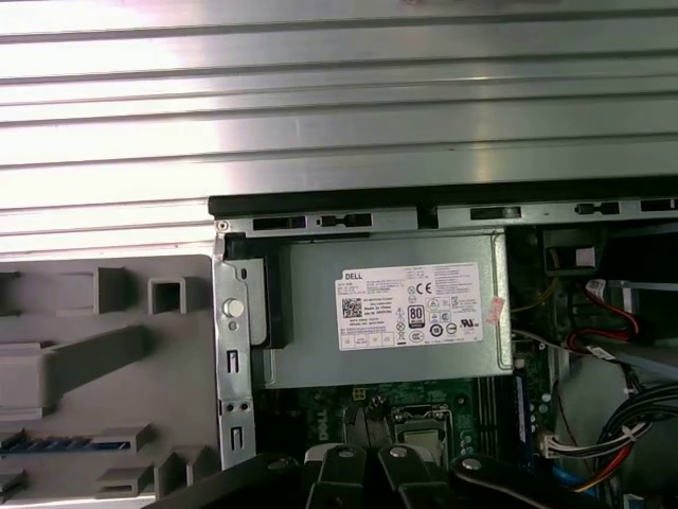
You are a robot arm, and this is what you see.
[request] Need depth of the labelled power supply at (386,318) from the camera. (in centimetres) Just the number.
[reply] 22.4
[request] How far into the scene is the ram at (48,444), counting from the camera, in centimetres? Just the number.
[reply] 35.3
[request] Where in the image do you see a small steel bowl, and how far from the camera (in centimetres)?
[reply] can't see any small steel bowl
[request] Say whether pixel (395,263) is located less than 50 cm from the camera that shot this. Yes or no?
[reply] yes
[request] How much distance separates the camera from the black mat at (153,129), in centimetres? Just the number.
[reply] not in this picture
